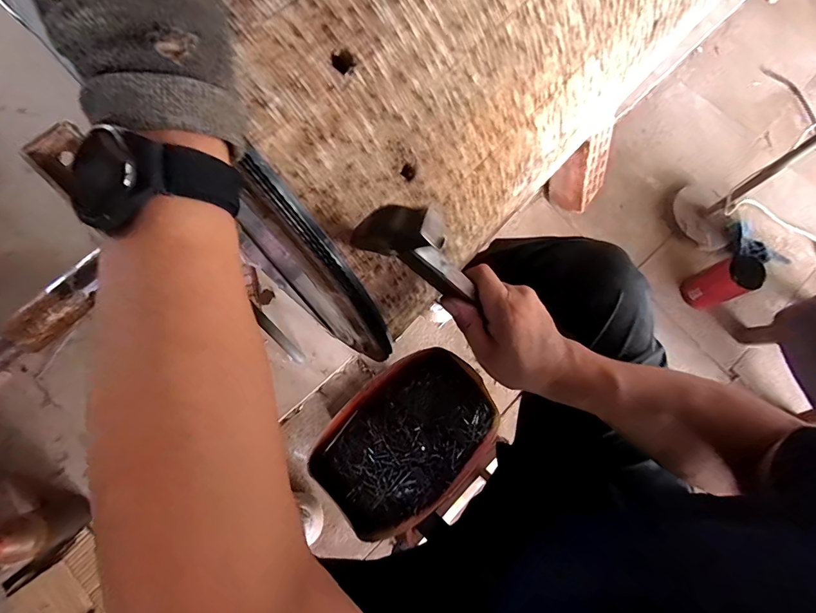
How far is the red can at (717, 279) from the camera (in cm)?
93.1
